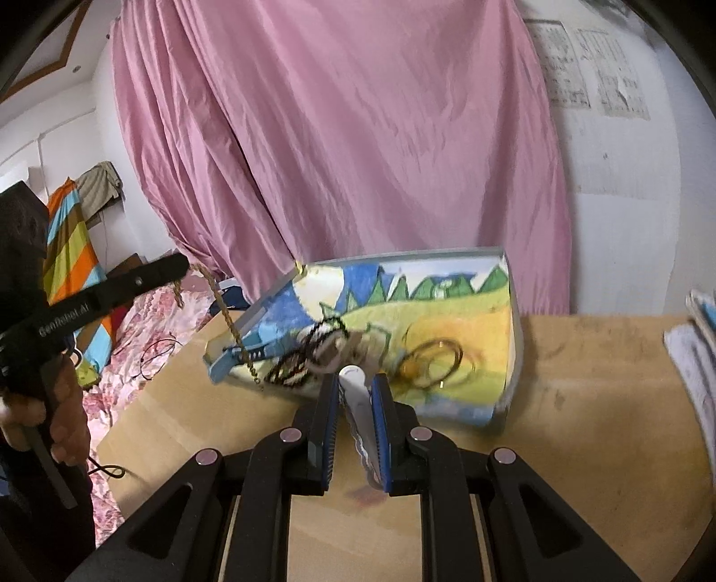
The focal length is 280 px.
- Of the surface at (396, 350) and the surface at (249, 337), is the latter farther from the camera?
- Yep.
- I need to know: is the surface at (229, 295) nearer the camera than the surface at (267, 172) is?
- Nope.
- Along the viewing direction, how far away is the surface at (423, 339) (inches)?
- 11.1in.
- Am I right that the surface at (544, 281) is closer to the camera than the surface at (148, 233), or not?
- Yep.
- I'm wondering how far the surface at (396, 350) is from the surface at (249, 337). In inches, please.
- 7.0in.
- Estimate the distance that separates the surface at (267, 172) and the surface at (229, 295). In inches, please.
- 22.2in.
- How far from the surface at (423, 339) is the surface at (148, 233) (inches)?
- 97.8in.
